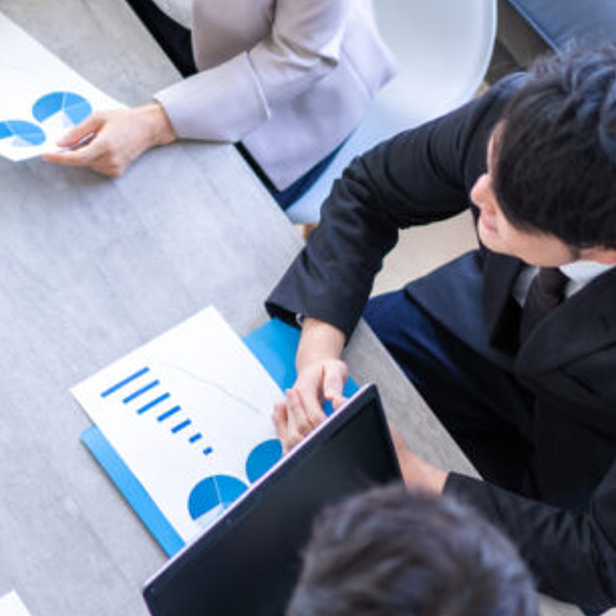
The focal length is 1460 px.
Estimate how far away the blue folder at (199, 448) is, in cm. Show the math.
Edges: (102, 471), (297, 330)
True size ≈ 28.5 cm
Size in pixels = √((297 - 102)² + (471 - 330)²) = 241 px
Depth = focal length · true size / size in pixels = 1460 · 28.5 / 241 = 172.7 cm
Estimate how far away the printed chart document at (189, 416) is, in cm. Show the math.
Edges: (135, 348), (234, 503)
True size ≈ 21.9 cm
Size in pixels = √((234 - 135)² + (503 - 348)²) = 184 px
Depth = focal length · true size / size in pixels = 1460 · 21.9 / 184 = 173.8 cm
